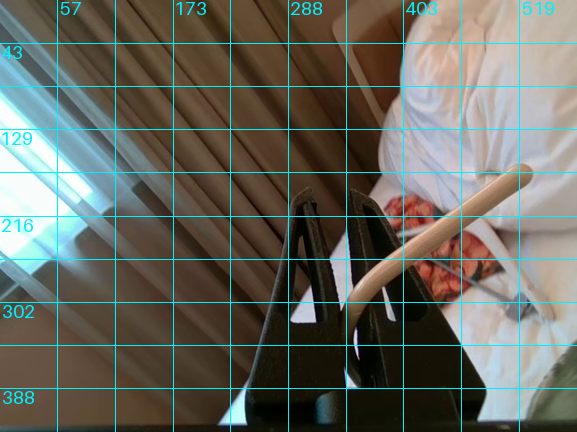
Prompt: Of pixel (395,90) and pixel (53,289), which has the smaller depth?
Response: pixel (53,289)

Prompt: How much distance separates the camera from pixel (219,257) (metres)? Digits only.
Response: 1.65

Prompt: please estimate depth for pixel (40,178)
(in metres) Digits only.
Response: 1.34

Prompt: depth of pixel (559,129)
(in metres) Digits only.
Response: 0.67

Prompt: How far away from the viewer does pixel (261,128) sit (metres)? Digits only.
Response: 1.83

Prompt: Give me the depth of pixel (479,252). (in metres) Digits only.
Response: 0.80

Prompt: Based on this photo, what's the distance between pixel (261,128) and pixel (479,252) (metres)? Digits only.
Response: 1.26

